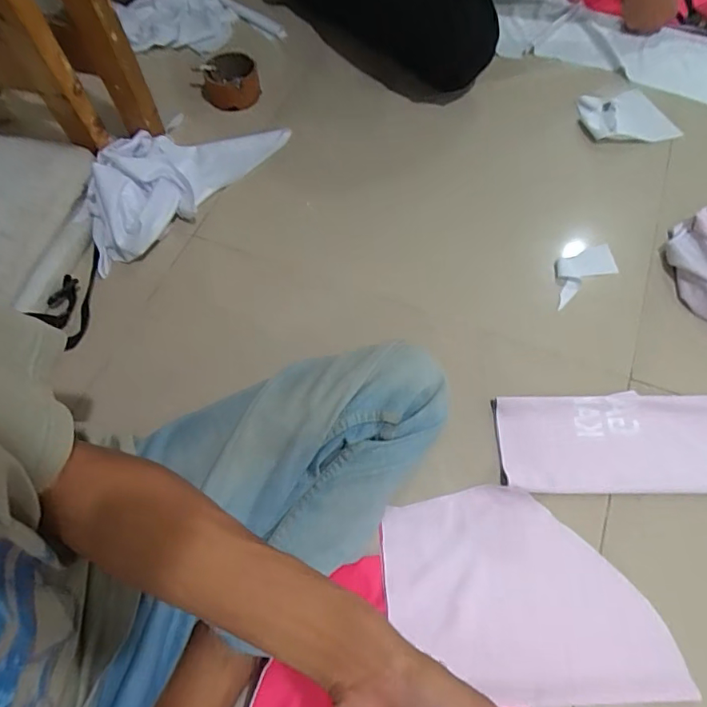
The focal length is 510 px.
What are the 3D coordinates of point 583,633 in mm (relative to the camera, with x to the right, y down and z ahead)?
(218, 266, 479)

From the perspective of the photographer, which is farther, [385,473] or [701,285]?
[701,285]

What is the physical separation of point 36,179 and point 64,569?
53.1 centimetres

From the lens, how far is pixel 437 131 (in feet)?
2.69

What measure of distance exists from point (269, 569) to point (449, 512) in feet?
0.85

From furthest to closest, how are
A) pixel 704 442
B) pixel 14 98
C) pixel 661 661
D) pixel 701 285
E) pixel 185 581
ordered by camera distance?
pixel 14 98 > pixel 701 285 > pixel 704 442 > pixel 661 661 > pixel 185 581

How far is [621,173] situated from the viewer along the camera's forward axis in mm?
800

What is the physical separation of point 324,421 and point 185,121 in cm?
62.4

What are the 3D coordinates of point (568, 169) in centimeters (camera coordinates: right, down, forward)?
(34.3, -29.5, 80.7)

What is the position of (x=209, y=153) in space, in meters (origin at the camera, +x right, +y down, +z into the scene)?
(-0.213, -0.298, 0.751)

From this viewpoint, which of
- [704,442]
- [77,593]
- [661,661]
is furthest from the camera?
[704,442]

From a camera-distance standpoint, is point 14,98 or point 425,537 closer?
point 425,537

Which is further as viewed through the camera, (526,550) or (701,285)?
(701,285)

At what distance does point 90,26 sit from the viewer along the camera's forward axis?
0.61 m

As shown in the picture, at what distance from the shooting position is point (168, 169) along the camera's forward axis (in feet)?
2.34

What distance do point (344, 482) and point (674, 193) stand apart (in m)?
0.70

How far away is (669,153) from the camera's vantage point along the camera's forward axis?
780 mm

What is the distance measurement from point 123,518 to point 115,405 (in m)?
0.33

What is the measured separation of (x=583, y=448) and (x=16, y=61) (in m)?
0.81

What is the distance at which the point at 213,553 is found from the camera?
0.33 m

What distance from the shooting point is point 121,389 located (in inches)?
24.57

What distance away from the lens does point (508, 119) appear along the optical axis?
0.80 metres

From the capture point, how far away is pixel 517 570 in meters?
0.51
